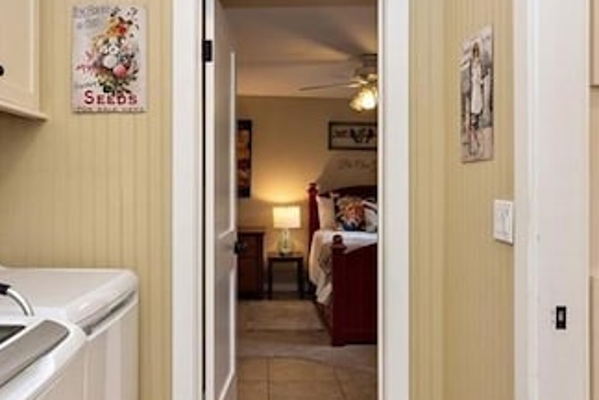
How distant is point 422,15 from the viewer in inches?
86.6

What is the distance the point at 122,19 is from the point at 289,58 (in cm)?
323

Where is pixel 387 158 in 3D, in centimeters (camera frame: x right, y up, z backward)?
(32, 15, -220)

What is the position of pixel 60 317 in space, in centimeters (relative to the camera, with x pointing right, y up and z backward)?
(-57, -28, -140)

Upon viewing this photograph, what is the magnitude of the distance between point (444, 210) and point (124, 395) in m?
1.28

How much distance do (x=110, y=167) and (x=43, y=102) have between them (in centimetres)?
34

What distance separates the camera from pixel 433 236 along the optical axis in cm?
222

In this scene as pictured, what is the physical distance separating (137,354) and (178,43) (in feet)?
3.71

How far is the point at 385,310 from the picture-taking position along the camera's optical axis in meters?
2.22

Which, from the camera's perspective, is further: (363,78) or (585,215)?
(363,78)

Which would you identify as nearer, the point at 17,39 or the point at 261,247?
the point at 17,39

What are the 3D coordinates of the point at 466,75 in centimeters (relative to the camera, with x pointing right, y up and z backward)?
(53, 40, -194)

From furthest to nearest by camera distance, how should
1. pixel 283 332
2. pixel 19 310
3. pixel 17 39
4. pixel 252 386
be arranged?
1. pixel 283 332
2. pixel 252 386
3. pixel 17 39
4. pixel 19 310

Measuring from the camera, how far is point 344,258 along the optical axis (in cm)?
444

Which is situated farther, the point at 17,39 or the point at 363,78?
the point at 363,78

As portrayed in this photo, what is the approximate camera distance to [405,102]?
2.19 meters

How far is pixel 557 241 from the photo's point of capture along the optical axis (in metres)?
1.46

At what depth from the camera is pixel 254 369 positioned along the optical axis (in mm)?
3957

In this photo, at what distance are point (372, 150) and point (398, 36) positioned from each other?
488 centimetres

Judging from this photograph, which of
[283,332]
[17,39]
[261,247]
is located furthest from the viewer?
[261,247]

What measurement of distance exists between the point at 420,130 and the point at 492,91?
0.49 meters

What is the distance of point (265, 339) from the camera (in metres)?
4.72

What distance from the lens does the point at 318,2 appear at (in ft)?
10.7
